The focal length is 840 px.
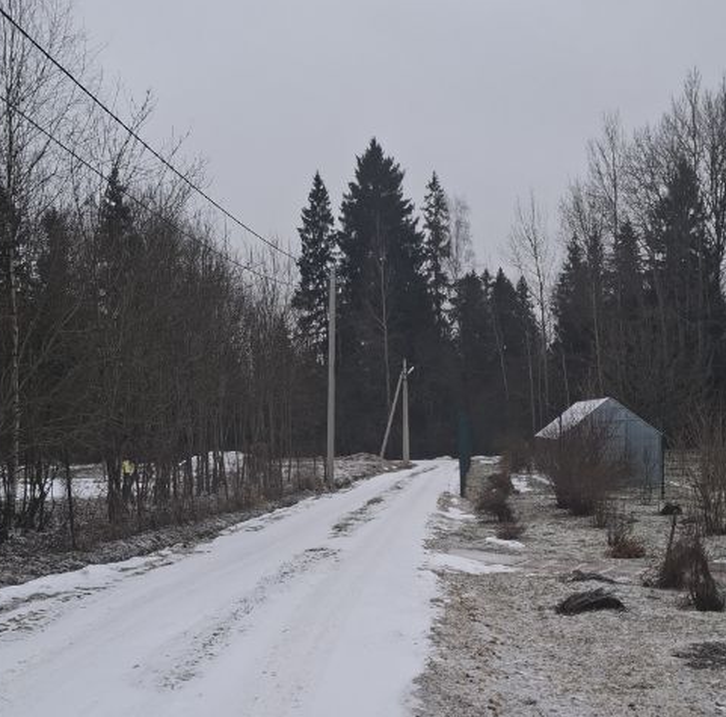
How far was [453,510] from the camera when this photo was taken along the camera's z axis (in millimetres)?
19154

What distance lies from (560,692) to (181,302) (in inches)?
535

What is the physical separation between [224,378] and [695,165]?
29253mm

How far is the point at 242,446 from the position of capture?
23271 millimetres

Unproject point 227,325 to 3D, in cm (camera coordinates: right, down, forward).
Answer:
(-340, -83, 2104)

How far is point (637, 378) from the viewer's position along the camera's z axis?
32.1m

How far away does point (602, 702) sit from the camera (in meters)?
5.32

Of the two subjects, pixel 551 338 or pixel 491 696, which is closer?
pixel 491 696

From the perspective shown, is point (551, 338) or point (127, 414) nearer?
point (127, 414)

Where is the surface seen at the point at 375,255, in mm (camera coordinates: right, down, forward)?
(872, -7287, 59376)

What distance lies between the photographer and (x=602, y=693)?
5.51 meters

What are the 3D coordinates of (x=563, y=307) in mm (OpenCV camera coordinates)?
(12521, -3195, 51908)

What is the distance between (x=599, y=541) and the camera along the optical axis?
13.6m

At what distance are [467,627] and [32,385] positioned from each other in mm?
7281

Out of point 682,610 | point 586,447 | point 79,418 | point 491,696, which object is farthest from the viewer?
point 586,447

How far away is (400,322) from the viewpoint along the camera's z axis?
59405 millimetres

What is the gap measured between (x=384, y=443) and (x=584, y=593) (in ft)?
141

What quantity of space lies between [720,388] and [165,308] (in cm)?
3094

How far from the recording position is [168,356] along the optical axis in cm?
1686

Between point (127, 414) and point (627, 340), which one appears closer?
point (127, 414)

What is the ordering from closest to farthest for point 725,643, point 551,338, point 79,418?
point 725,643, point 79,418, point 551,338

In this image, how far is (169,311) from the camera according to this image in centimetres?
1663

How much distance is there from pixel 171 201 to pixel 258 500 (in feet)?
26.5
